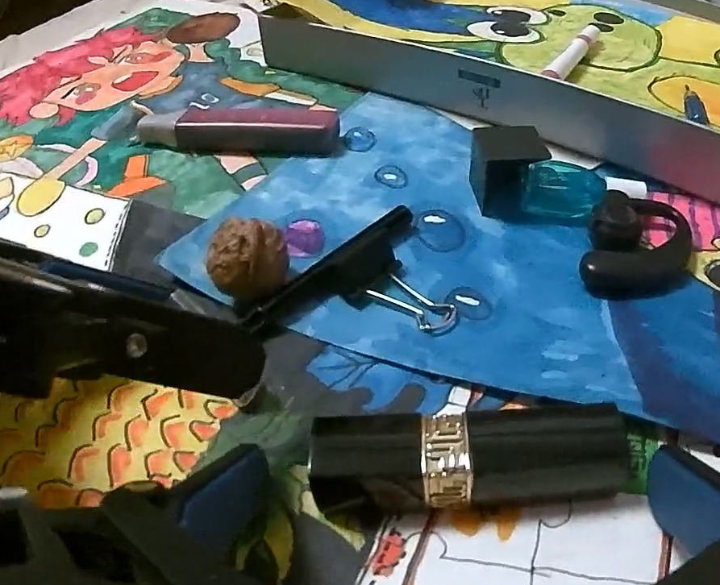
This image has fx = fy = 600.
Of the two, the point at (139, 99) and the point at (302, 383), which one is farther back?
the point at (139, 99)
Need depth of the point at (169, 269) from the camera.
23.3 cm
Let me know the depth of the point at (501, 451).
14.6 cm
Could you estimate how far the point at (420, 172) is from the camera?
27.1 cm
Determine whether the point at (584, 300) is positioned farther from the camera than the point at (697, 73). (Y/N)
N
